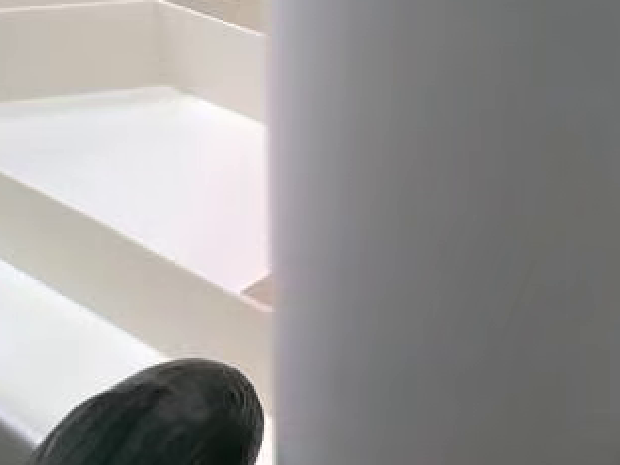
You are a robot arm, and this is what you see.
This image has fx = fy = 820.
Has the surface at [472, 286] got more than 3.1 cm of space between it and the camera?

yep

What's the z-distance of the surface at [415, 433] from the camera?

6.9 cm

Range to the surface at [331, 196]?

6.3 cm

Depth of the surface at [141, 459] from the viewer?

7.2 cm

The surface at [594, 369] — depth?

6.7 cm

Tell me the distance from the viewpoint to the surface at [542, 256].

6.0 cm

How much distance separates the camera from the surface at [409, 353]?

6.5 cm

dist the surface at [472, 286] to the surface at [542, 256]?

0.6 cm

